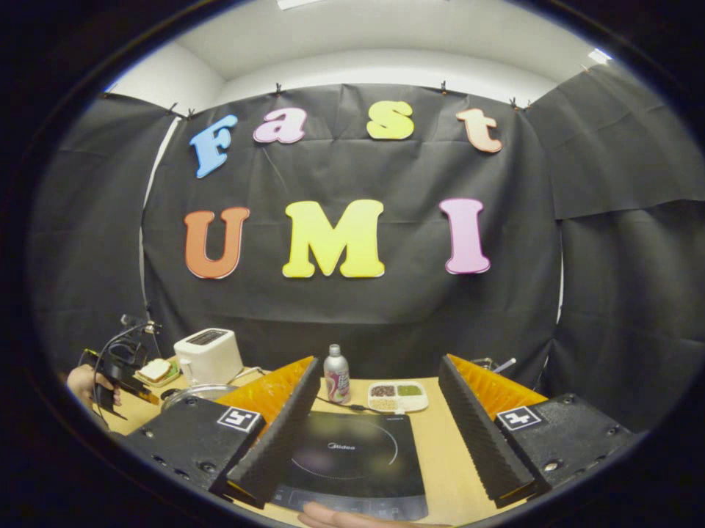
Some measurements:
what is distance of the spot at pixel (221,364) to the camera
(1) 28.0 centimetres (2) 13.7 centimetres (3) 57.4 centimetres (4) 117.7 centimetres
3

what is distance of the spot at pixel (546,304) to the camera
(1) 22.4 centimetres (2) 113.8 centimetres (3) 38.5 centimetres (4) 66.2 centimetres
4

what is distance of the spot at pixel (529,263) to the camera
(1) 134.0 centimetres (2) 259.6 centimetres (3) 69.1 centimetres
3

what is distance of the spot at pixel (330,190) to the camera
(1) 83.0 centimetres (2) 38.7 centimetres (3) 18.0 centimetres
1

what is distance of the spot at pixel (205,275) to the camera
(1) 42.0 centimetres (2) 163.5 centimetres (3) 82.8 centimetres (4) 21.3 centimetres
3

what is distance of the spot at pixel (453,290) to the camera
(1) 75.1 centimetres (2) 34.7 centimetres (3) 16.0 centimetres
1

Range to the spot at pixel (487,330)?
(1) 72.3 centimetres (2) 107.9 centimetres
1

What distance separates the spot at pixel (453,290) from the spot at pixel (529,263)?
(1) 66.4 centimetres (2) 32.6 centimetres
2

